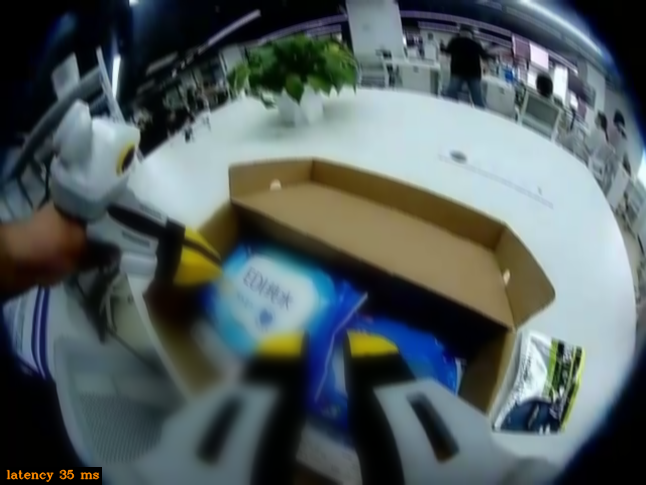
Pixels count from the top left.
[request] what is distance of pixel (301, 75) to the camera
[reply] 424 millimetres
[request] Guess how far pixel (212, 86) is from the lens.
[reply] 4372 millimetres
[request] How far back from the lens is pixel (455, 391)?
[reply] 103 millimetres
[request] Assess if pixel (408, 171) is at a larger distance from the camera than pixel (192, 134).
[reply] Nope
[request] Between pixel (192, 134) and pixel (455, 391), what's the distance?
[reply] 1240 millimetres
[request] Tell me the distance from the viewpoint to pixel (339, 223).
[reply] 201 millimetres
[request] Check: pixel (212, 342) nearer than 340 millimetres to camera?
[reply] Yep
